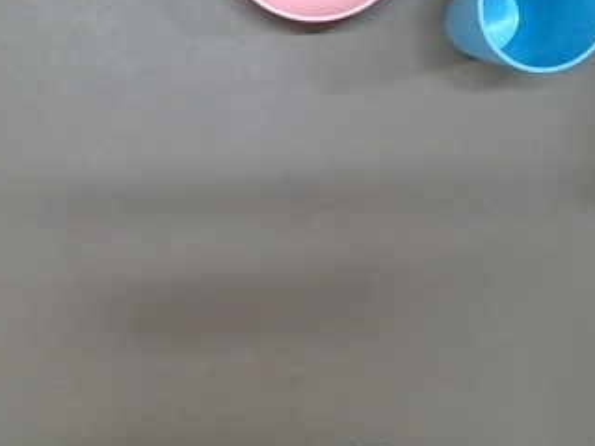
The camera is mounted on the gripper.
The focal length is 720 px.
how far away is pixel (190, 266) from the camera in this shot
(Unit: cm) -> I'd say 56.3 centimetres.
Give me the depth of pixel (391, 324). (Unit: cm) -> Close to 59.2 centimetres.
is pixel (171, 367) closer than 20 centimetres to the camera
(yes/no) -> no
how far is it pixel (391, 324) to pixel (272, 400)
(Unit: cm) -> 11.4 centimetres or so.
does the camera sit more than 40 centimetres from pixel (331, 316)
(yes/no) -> yes
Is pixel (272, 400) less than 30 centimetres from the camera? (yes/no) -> no
